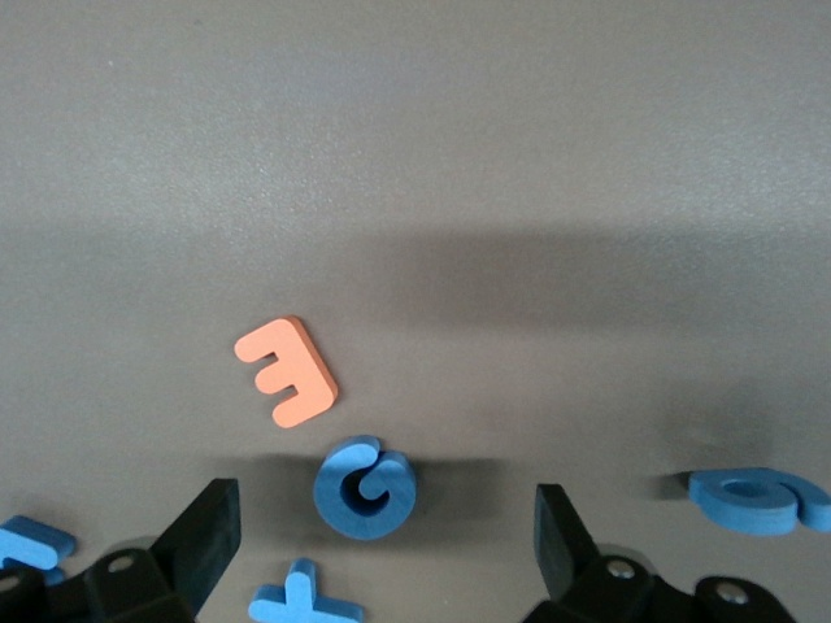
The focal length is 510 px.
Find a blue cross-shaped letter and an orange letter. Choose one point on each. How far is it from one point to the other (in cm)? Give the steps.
Blue cross-shaped letter: at (275, 604), depth: about 16.8 cm
Orange letter: at (299, 369), depth: about 15.3 cm
Offset across the image: about 8.2 cm
Depth offset = 16.8 - 15.3 = 1.5 cm
Distance = sqrt(offset across the image^2 + depth offset^2) = sqrt(8.2^2 + 1.5^2) = 8.3 cm
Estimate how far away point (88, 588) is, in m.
0.10
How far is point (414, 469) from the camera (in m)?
0.17
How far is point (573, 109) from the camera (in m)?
0.14
